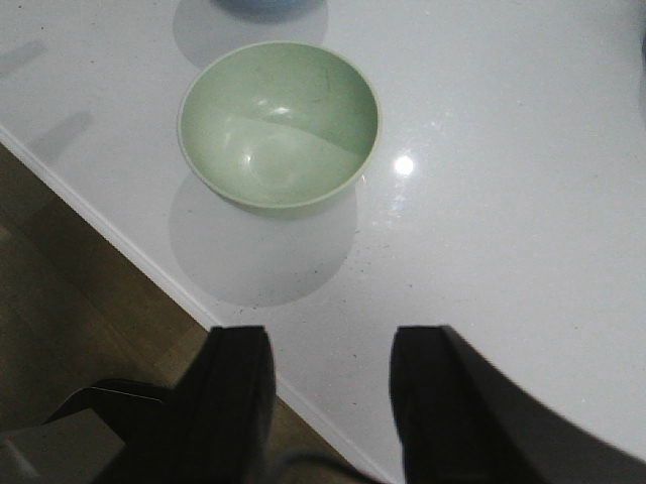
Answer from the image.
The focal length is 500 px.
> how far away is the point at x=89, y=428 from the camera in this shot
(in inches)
About 33.6 inches from the camera.
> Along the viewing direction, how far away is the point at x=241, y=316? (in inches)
That's 13.2 inches.
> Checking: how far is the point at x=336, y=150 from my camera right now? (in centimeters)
Roughly 37.0 centimeters from the viewpoint.
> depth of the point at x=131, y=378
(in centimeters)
I'd estimate 108.2 centimeters.
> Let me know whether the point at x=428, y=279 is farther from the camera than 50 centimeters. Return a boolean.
False
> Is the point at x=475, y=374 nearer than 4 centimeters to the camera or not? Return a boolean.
False
